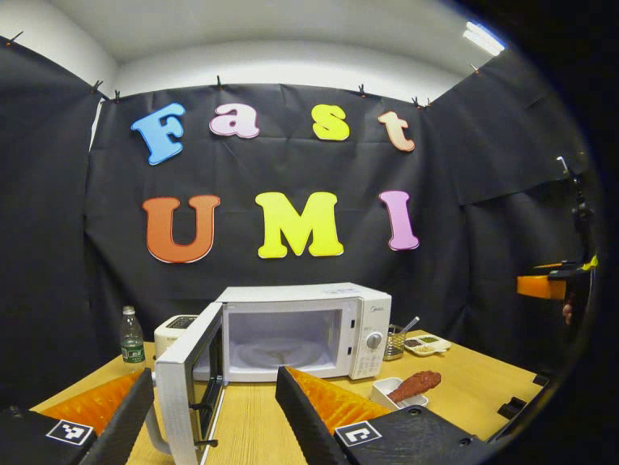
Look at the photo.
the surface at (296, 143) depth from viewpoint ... 109.7 cm
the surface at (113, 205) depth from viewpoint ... 80.2 cm
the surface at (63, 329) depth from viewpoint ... 53.1 cm
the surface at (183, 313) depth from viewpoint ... 82.4 cm
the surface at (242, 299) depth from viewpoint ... 52.1 cm
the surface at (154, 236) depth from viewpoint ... 84.3 cm
